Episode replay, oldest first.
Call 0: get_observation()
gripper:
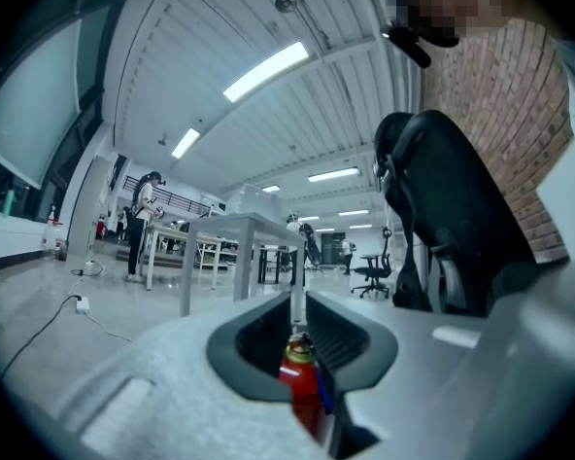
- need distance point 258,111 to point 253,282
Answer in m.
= 2.53
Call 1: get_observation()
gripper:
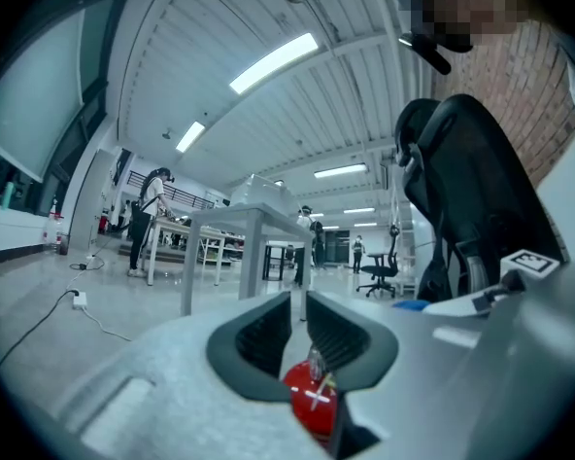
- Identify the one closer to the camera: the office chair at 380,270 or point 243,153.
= office chair at 380,270
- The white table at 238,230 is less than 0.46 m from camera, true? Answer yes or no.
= No
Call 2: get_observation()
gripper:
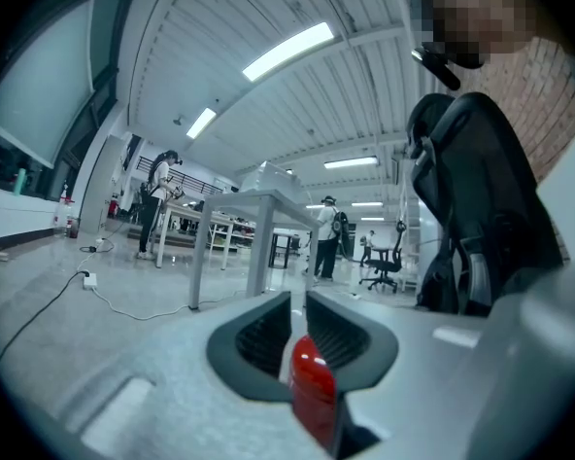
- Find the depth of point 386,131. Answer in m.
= 2.06
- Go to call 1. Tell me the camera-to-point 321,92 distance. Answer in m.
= 1.60
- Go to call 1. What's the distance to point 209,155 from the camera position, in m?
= 3.18
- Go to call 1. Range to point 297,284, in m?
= 2.51
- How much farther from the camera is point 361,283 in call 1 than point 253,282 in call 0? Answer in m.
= 1.12
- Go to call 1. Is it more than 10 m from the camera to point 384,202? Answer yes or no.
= No
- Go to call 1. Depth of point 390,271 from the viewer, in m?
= 1.82
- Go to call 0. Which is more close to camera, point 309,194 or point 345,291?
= point 345,291
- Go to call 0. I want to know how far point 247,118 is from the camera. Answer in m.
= 2.11
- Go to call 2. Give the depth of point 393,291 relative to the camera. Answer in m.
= 1.72
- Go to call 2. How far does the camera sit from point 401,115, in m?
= 1.60
